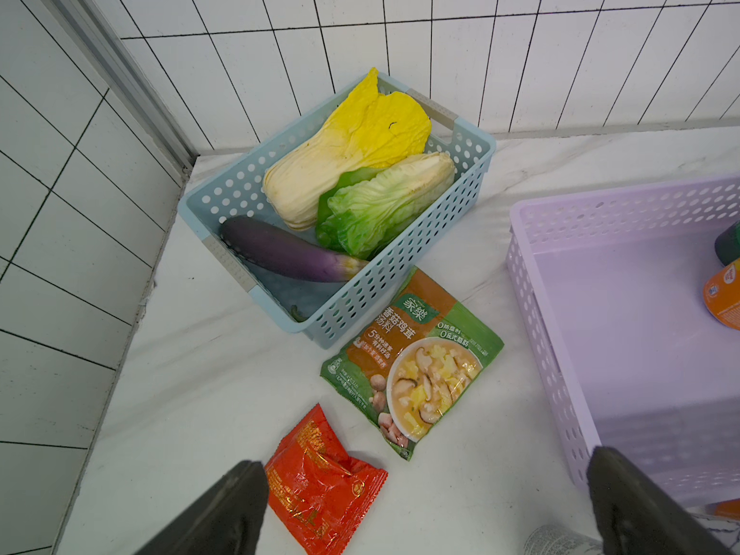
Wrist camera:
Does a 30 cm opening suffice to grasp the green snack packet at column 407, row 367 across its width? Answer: Yes
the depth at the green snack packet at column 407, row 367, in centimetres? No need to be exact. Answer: Estimated at 32 cm.
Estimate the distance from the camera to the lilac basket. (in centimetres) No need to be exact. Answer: It's roughly 31 cm from the lens.
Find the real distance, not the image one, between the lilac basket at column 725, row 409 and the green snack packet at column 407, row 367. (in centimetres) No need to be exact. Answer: Approximately 31 cm.
